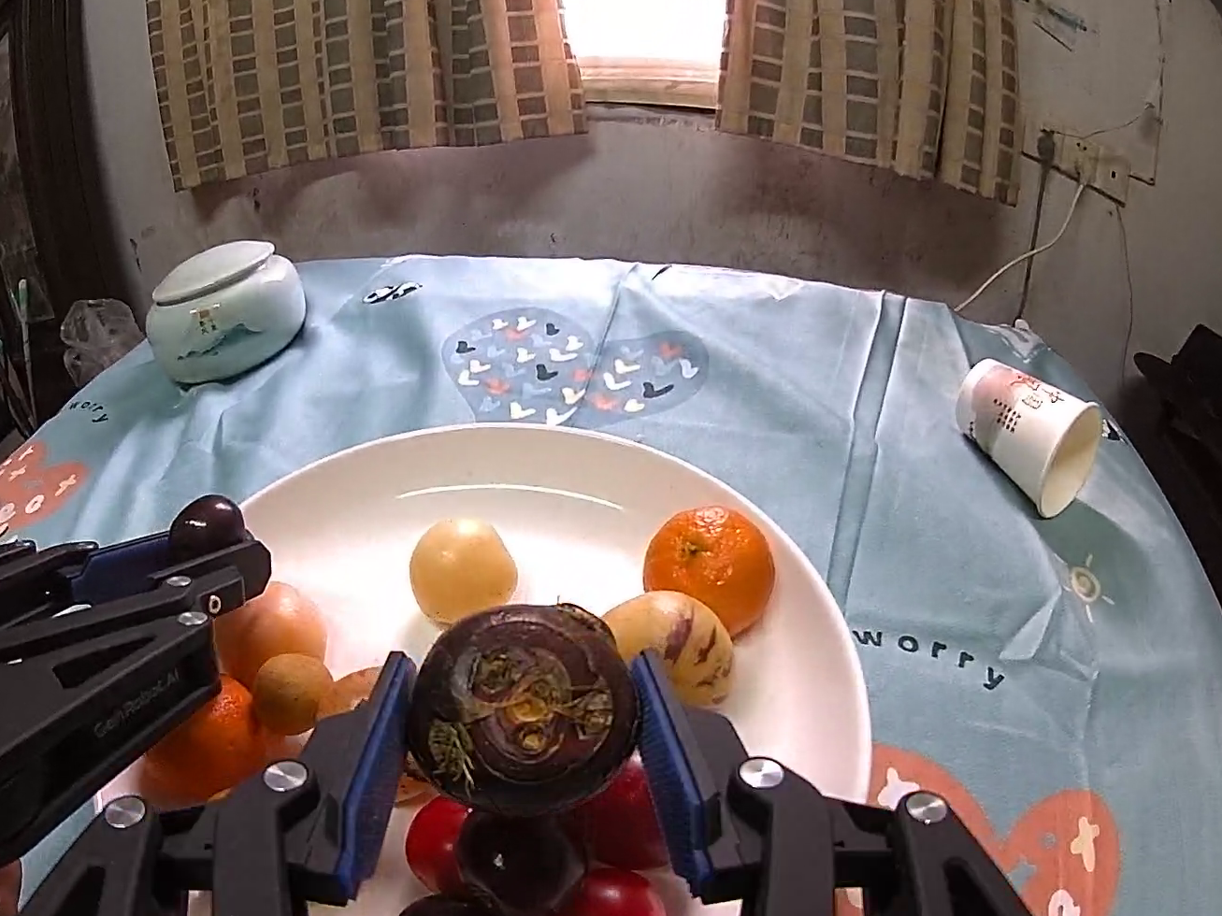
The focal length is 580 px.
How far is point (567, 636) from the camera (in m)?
0.11
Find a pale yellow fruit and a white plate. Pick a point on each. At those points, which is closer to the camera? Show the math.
Pale yellow fruit: pixel (463, 568), depth ≈ 19.7 cm
White plate: pixel (553, 462), depth ≈ 25.1 cm
Compare the depths: 19.7 < 25.1
Closer to the camera: pale yellow fruit
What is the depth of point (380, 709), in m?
0.10
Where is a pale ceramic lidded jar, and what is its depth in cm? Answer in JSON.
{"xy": [224, 310], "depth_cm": 35.9}
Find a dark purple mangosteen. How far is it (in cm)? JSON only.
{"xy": [524, 721], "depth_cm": 9.9}
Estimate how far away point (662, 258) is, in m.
0.89
